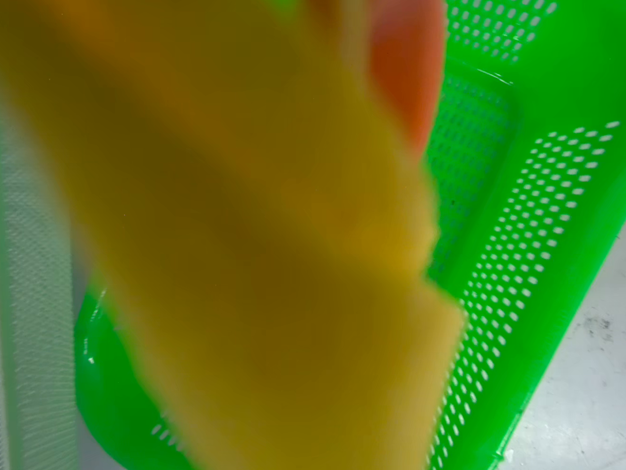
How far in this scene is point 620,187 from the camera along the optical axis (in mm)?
135

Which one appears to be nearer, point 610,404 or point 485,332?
point 485,332

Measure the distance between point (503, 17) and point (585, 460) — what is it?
1.037ft

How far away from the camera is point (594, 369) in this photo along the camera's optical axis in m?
0.23

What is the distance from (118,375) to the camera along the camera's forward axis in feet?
0.83

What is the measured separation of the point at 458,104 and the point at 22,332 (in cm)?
27.8

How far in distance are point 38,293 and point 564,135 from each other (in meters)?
0.28

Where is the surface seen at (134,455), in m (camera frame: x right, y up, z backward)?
(-0.116, -0.136, -0.235)

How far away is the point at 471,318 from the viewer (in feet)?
0.66

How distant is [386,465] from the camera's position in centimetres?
11.0

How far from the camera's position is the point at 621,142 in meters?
0.14

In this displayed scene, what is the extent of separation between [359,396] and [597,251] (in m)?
0.13

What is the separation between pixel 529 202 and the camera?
7.28 inches

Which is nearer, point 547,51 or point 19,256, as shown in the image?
point 19,256

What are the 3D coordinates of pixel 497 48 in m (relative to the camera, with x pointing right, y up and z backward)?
(0.128, 0.120, -0.201)

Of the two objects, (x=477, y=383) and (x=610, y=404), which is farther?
(x=610, y=404)

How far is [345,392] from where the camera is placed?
0.09m

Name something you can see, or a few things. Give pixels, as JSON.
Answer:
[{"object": "blurred paper napkin", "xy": [247, 230]}]
